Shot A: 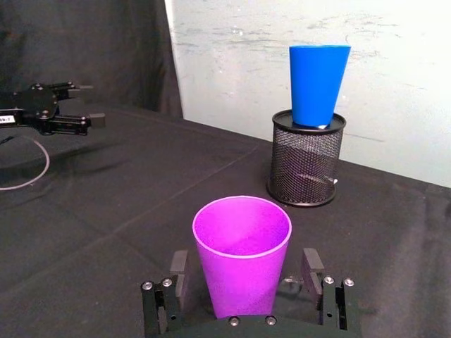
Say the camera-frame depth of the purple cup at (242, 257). The camera is 151mm from the purple cup at (242, 257).
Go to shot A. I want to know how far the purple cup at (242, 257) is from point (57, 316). It comes to 164mm.
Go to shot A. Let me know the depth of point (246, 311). Around 180mm.
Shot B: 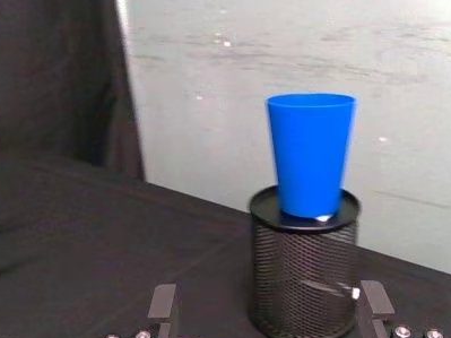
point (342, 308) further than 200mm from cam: yes
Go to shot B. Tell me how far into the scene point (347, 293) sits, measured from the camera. It's about 334mm away.
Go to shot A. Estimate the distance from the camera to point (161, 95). 1032mm from the camera.
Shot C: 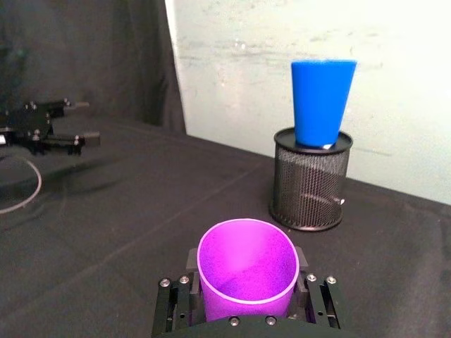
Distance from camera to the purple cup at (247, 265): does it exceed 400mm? no
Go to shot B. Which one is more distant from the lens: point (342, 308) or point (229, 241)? I think point (229, 241).
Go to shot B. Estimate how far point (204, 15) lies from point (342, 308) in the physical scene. roughly 691mm
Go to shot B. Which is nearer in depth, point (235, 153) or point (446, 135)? Point (446, 135), it seems.
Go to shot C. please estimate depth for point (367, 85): That's 608mm.
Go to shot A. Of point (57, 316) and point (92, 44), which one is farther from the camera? I think point (92, 44).
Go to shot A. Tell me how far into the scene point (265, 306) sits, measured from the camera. Depth: 186mm.
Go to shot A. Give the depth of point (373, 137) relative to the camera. Approximately 661mm.
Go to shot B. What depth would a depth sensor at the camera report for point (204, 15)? It's about 874mm away.
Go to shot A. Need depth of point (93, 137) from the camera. 580mm.
